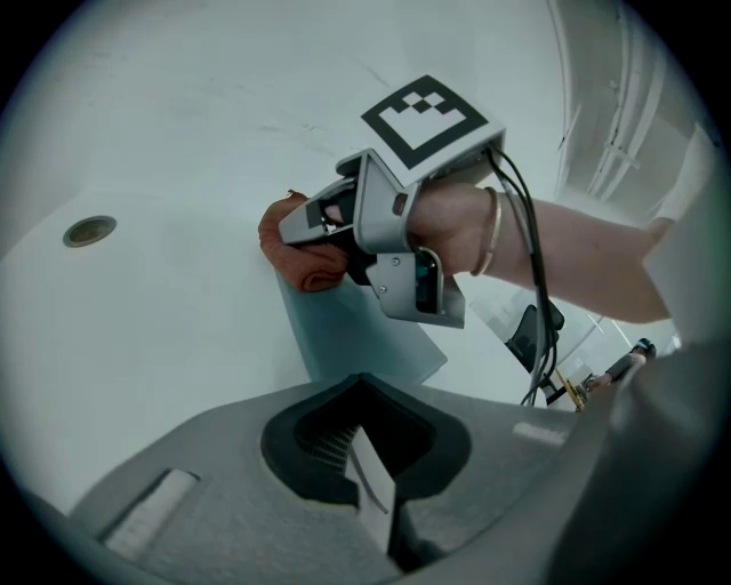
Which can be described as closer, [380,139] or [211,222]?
[380,139]

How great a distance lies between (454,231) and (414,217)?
0.099 ft

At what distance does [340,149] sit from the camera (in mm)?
246

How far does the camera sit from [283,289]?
161 mm

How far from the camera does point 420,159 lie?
8.7 centimetres

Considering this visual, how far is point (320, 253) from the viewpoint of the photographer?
0.15m

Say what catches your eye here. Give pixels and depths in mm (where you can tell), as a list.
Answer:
- notebook (344, 331)
- cloth (299, 249): 152 mm

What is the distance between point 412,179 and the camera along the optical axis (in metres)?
0.09

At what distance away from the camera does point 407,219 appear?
0.326 ft

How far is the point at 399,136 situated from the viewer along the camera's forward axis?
8.9 cm

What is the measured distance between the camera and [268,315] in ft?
0.45

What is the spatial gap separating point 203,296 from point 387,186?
0.533 feet

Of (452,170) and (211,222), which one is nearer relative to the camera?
(452,170)

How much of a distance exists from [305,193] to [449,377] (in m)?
0.38

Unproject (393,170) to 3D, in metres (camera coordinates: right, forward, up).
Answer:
(0.018, 0.095, 0.075)

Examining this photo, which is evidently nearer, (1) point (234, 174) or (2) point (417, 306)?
(2) point (417, 306)

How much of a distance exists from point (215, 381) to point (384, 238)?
14.0cm

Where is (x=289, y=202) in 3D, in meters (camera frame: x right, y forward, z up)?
(-0.081, 0.167, 0.095)
